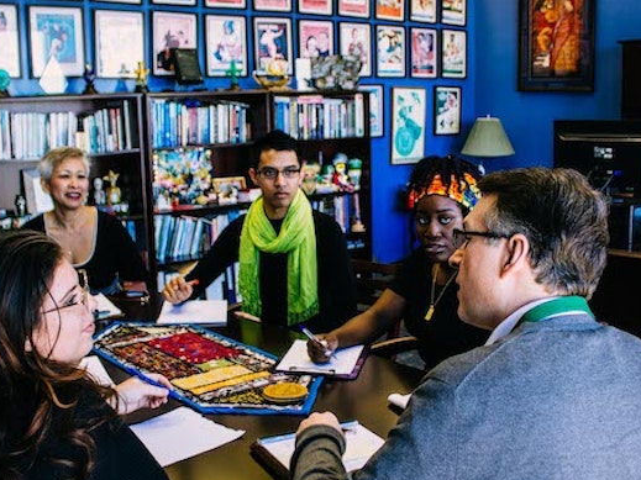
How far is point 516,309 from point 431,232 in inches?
53.6

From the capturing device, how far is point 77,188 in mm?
3852

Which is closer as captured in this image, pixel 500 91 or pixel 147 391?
pixel 147 391

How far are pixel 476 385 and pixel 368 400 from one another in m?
1.00

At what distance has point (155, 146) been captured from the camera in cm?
508

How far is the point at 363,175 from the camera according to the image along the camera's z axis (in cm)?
628

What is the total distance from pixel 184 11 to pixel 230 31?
0.35 metres

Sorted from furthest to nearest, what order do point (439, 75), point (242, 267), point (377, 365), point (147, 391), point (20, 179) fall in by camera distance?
point (439, 75) > point (20, 179) > point (242, 267) > point (377, 365) > point (147, 391)

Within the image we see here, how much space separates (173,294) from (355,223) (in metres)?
3.22

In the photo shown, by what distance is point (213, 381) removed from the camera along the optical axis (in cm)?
237

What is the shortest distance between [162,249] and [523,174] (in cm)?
397

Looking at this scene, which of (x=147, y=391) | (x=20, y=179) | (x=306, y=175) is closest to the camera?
(x=147, y=391)

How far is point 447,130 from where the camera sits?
7.25 metres

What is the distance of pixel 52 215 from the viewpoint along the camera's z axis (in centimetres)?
391

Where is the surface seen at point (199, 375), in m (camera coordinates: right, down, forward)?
(-0.34, 0.38, 2.43)

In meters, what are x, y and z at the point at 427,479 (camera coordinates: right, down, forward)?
(0.15, 0.34, 1.22)

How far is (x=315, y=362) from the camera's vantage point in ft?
8.14

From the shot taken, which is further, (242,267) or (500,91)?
(500,91)

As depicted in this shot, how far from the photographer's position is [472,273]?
148 centimetres

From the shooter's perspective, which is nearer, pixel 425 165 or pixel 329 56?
pixel 425 165

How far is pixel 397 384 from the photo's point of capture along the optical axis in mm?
2324

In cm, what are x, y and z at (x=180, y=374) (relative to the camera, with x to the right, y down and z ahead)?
(-40, 38, 245)

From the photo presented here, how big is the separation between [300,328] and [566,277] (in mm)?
1618
